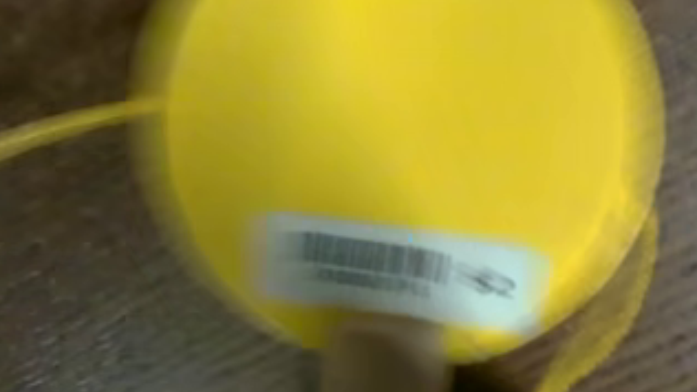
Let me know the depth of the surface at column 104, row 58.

Roughly 8.3 centimetres.

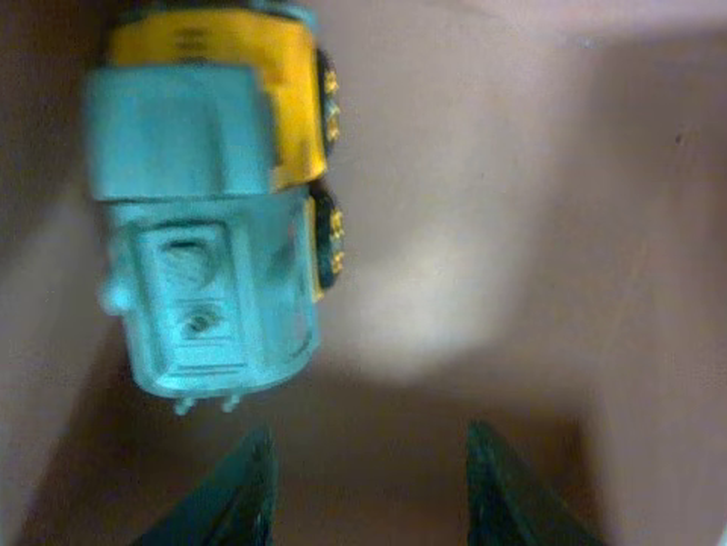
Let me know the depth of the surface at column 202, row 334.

Roughly 11.7 centimetres.

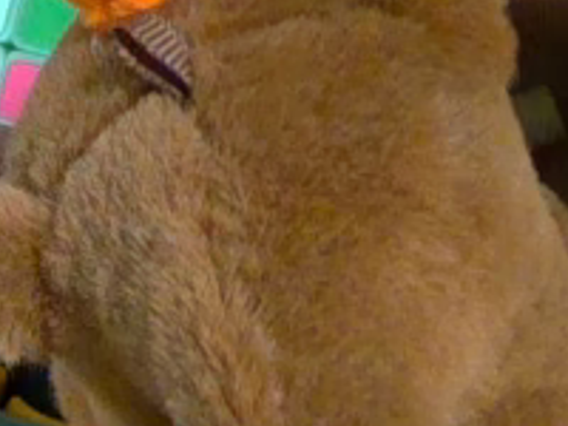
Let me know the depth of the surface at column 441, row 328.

Roughly 8.5 centimetres.

